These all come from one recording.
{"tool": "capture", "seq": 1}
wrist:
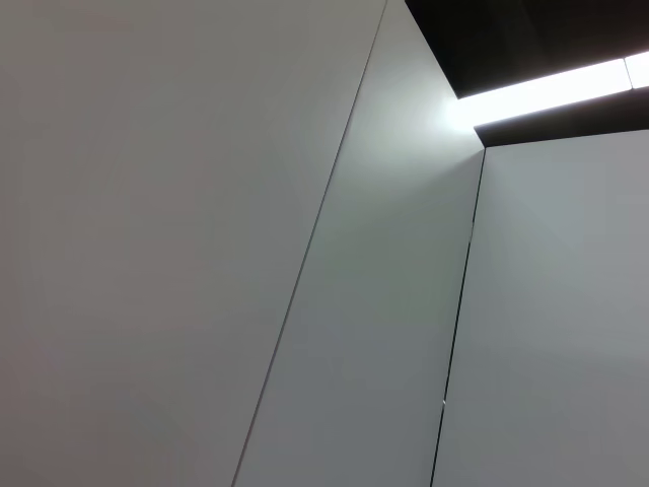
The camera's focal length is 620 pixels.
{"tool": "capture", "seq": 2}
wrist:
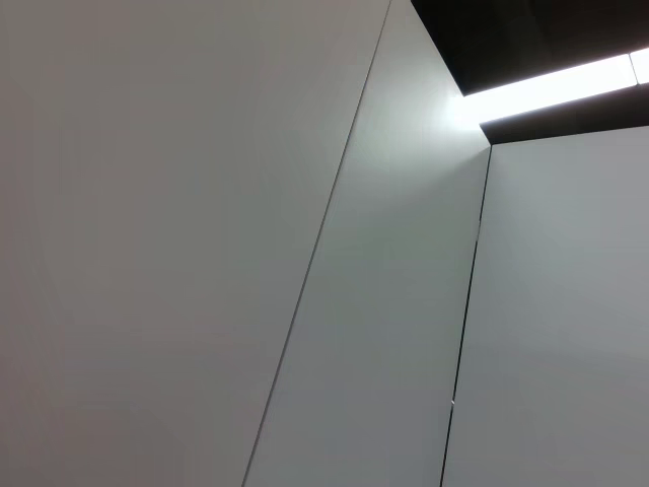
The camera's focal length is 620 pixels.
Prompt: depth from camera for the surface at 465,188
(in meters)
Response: ~1.024 metres

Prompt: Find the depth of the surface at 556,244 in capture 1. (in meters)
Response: ~0.984 metres

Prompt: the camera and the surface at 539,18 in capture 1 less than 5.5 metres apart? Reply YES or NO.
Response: YES

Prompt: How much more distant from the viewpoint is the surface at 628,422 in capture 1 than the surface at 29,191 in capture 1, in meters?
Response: ~0.366 metres

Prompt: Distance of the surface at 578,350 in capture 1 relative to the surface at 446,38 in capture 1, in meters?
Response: ~2.001 metres

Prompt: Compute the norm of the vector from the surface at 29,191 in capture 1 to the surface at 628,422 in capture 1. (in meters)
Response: ~0.741 metres

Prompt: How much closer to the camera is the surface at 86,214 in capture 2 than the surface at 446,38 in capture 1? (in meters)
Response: 2.142 metres

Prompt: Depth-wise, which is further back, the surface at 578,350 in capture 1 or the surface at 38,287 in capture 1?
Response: the surface at 578,350 in capture 1

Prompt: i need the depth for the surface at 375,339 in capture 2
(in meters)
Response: ~0.764 metres

